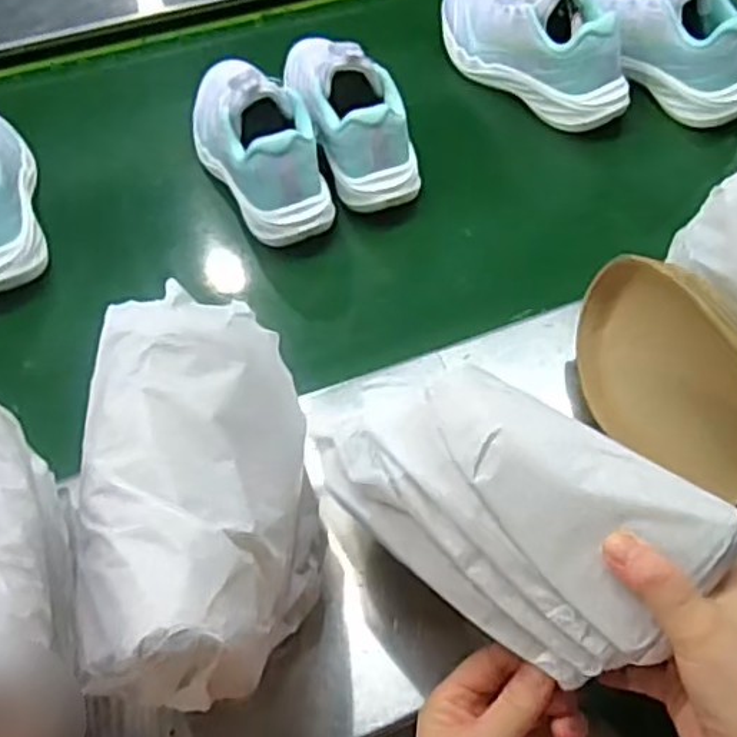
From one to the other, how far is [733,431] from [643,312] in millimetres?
99

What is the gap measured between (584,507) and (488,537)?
4.9cm

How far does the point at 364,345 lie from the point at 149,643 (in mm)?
382

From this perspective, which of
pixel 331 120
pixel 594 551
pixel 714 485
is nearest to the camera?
pixel 594 551

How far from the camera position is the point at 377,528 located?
0.412 meters

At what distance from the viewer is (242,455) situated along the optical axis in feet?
1.248

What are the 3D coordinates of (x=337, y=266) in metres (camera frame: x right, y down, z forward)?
(-0.026, -0.088, 0.703)

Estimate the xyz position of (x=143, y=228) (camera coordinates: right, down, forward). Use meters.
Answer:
(-0.196, -0.124, 0.735)

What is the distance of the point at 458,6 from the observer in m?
0.840

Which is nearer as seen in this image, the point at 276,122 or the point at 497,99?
the point at 276,122

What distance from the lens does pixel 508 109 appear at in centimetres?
81.6

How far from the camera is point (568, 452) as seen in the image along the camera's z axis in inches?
15.17

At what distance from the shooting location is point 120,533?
339mm

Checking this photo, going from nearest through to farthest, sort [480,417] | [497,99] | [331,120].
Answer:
1. [480,417]
2. [331,120]
3. [497,99]

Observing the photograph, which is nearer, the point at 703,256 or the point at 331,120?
the point at 703,256

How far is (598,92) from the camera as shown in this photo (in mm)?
735

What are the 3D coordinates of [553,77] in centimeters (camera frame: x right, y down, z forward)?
(17.3, -27.2, 74.2)

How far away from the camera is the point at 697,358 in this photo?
518mm

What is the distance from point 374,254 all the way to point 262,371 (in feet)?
1.043

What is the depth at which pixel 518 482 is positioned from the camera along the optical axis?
0.382 metres

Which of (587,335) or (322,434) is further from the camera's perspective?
(587,335)

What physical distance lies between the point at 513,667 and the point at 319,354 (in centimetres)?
32.5

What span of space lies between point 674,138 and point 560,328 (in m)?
0.312
